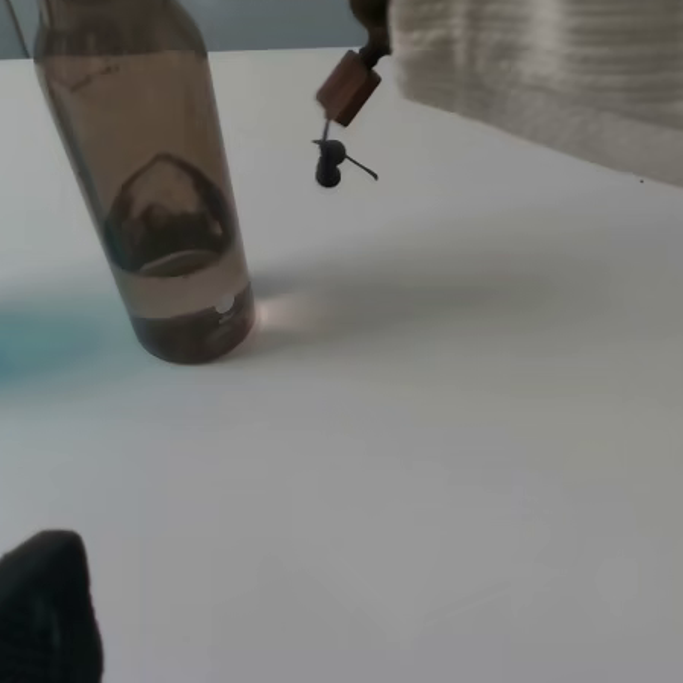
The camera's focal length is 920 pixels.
How big is the sideways gap from the hand to the bottle near (149,181), and which way? Measure in millimeters.
Left: 107 mm

How far away along the pointing direction is the bottle near (149,181) from the gripper fingertips? Measure in millimeters.
292 mm

